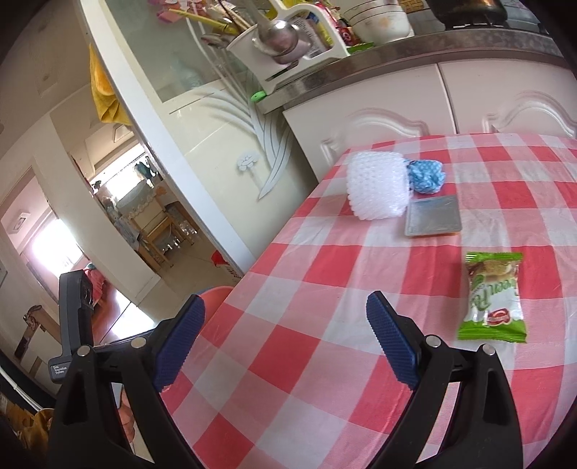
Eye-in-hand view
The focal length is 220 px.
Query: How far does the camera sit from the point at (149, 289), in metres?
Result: 2.024
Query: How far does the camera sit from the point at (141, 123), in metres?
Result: 0.334
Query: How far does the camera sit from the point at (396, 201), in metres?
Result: 0.213
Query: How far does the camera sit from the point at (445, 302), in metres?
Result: 0.136
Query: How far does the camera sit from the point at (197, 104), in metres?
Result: 0.449
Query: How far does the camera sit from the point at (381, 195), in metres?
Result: 0.216
